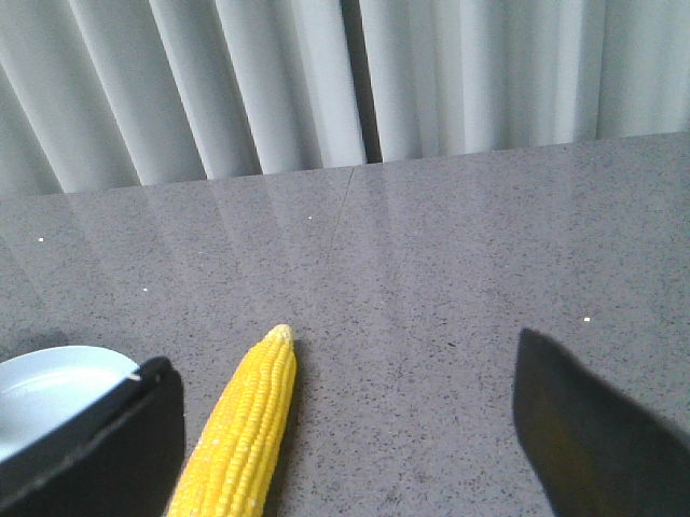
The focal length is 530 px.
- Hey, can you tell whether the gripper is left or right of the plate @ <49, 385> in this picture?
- Right
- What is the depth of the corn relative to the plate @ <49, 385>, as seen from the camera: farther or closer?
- Closer
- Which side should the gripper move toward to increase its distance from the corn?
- Right
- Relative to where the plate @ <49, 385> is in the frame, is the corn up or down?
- Down
